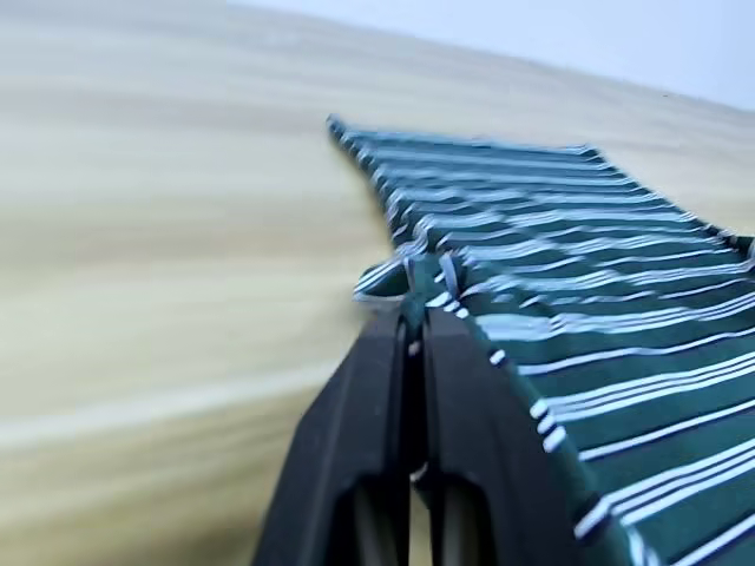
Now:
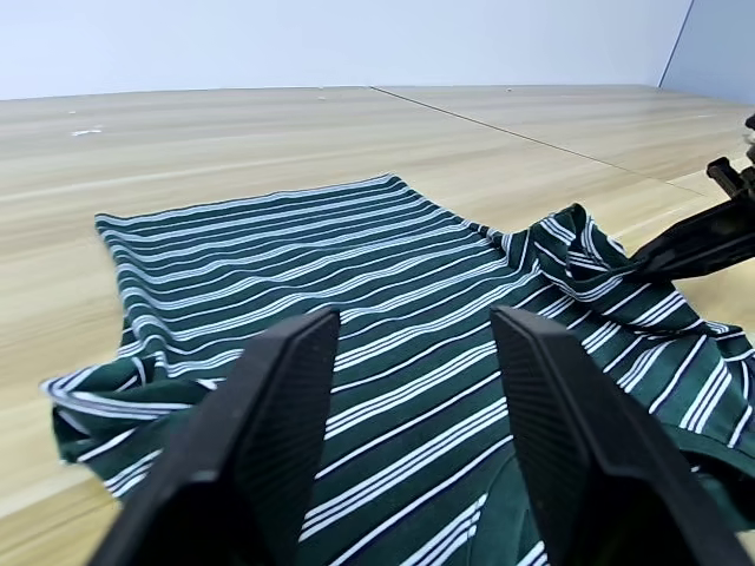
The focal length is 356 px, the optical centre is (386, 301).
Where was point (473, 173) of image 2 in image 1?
[672, 168]
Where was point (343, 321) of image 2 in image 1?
[603, 280]
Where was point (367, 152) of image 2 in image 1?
[553, 121]
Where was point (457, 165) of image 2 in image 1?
[651, 156]
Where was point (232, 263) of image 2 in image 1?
[462, 197]
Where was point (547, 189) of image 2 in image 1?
out of view
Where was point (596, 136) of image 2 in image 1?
out of view
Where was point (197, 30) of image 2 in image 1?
out of view
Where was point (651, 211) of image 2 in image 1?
out of view
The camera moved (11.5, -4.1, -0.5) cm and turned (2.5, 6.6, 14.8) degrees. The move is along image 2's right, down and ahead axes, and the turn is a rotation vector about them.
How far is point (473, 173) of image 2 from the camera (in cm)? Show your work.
Match in image 1: (672, 168)
Lens distortion: small
With the camera's turn undone = (672, 168) rotated by (-2.5, -6.6, -14.8) degrees = (570, 137)
Parallax in x = 570 − 473 = 97 px
Pixels from centre = 570 − 386 = 184 px
Depth = (focal length × move right − pixels from centre × move ahead) / parallax = (356 × 11.5 − 184 × (-0.5)) / 97 = (4094 − (-92)) / 97 = 4186 / 97 = 43.2 cm
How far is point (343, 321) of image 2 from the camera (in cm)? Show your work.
Match in image 1: (603, 280)
Lens distortion: small
With the camera's turn undone = (603, 280) rotated by (-2.5, -6.6, -14.8) degrees = (540, 250)
Parallax in x = 540 − 343 = 197 px
Pixels from centre = 540 − 386 = 154 px
Depth = (focal length × move right − pixels from centre × move ahead) / parallax = (356 × 11.5 − 154 × (-0.5)) / 197 = (4094 − (-77)) / 197 = 4171 / 197 = 21.2 cm
